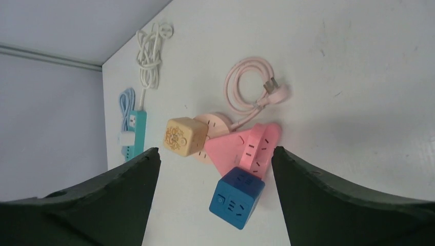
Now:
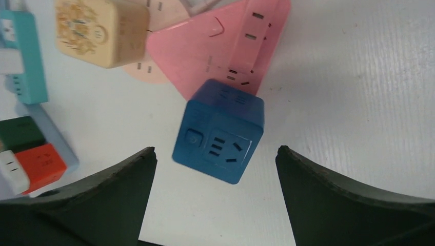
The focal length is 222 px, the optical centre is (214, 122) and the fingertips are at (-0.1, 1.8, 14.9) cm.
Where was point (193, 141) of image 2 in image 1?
[220, 201]
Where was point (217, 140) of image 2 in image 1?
[232, 202]
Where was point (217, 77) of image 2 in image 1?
[240, 166]
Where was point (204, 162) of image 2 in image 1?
[225, 214]
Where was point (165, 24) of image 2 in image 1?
[216, 134]
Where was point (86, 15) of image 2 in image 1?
[179, 133]
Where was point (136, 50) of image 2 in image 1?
[199, 147]
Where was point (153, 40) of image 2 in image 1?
[208, 143]
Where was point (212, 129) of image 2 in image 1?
[229, 196]
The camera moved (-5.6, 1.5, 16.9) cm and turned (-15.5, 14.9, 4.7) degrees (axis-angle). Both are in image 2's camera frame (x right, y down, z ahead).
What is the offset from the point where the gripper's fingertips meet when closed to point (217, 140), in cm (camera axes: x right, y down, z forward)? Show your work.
Same point in image 1: (232, 202)
Lens distortion: small
Without the rotation = (232, 202) rotated by (15.5, -14.9, -4.7) degrees = (178, 140)
Shift in x = 178 - 217 = -39 px
Pixels from centre = 178 - 214 = -36 px
Depth = (focal length * move right - pixels from centre * move ahead) / shift = (222 * (-5.6) - (-36) * 16.9) / (-39) = (-1243.2 - (-608.4)) / (-39) = -634.8 / (-39) = 16.3 cm
Right of the camera = (x - centre x) * depth / focal length = (217 - 214) * 16.3 / 222 = 0.2 cm
Down from the camera = (y - centre y) * depth / focal length = (140 - 122) * 16.3 / 222 = 1.3 cm
Offset = (right, down, depth) - fingertips = (0.2, 1.3, 16.3) - (-0.1, 1.8, 14.9) = (0.3, -0.5, 1.4) cm
If I closed now, would that point be between the fingertips? maybe
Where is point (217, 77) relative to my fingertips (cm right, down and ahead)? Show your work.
Same point in image 1: (240, 166)
Lens distortion: small
Without the rotation = (240, 166) rotated by (15.5, -14.9, -4.7) degrees = (183, 105)
Shift in x = 183 - 217 = -34 px
Pixels from centre = 183 - 214 = -31 px
Depth = (focal length * move right - pixels from centre * move ahead) / shift = (222 * (-5.6) - (-31) * 16.9) / (-34) = (-1243.2 - (-523.9)) / (-34) = -719.3 / (-34) = 21.2 cm
Right of the camera = (x - centre x) * depth / focal length = (217 - 214) * 21.2 / 222 = 0.3 cm
Down from the camera = (y - centre y) * depth / focal length = (77 - 122) * 21.2 / 222 = -4.3 cm
Offset = (right, down, depth) - fingertips = (0.3, -4.3, 21.2) - (-0.1, 1.8, 14.9) = (0.4, -6.1, 6.3) cm
If I closed now, would that point be between the fingertips? no
